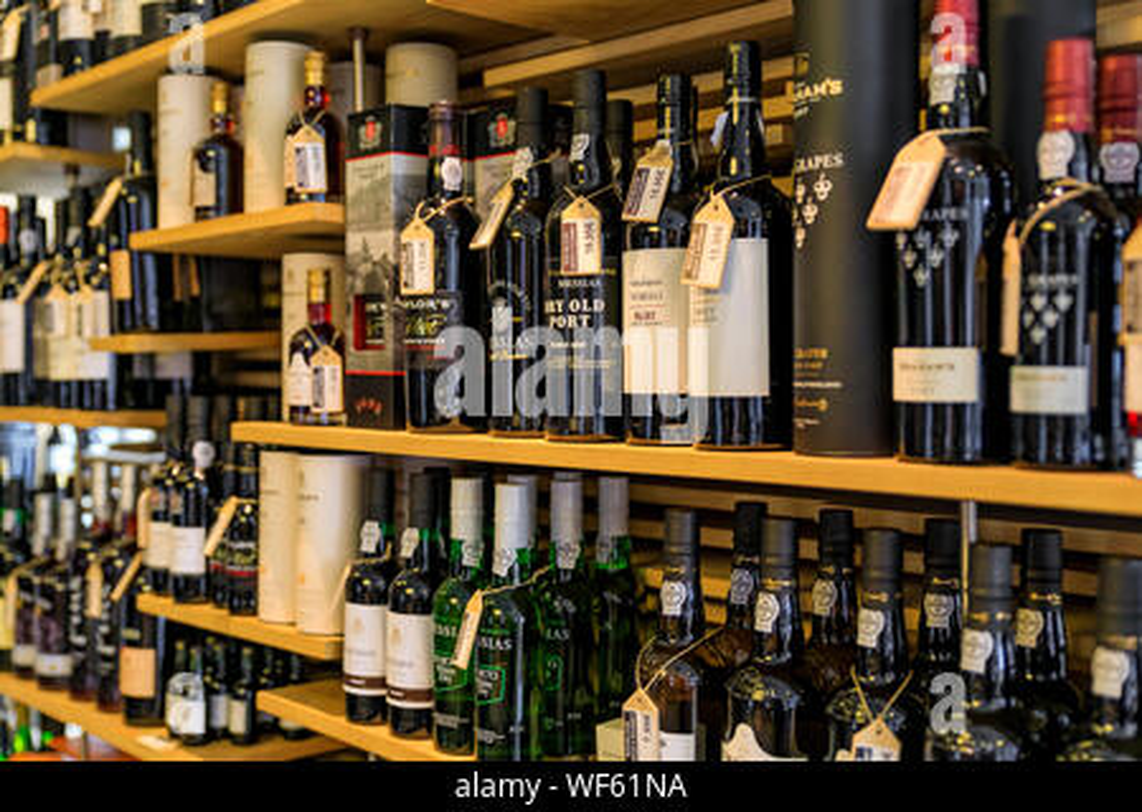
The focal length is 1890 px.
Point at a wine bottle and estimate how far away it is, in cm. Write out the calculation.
Position in the image: (1077, 295)
Opposite edges: (1067, 463), (1072, 41)
Size in pixels = sqrt((1072 - 1067)^2 + (463 - 41)^2) = 422 px
True size ≈ 31.4 cm
Distance = focal length * true size / size in pixels = 1890 * 31.4 / 422 = 140.6 cm
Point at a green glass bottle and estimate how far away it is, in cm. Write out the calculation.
Position in the image: (567, 630)
Opposite edges: (567, 478), (567, 757)
Size in pixels = 757 - 478 = 279 px
True size ≈ 27.0 cm
Distance = focal length * true size / size in pixels = 1890 * 27.0 / 279 = 182.9 cm
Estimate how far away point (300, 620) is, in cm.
210.6
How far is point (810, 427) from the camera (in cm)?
154.5
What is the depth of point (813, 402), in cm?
154.4
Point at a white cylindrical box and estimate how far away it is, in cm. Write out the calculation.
Position in the image: (326, 536)
Opposite edges: (318, 633), (333, 455)
Size in pixels = sqrt((333 - 318)^2 + (633 - 455)^2) = 179 px
True size ≈ 19.8 cm
Distance = focal length * true size / size in pixels = 1890 * 19.8 / 179 = 209.1 cm
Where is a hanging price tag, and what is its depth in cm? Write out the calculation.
Position in the image: (909, 183)
Opposite edges: (884, 229), (937, 133)
Size in pixels = sqrt((937 - 884)^2 + (229 - 133)^2) = 110 px
True size ≈ 8.5 cm
Distance = focal length * true size / size in pixels = 1890 * 8.5 / 110 = 146.0 cm
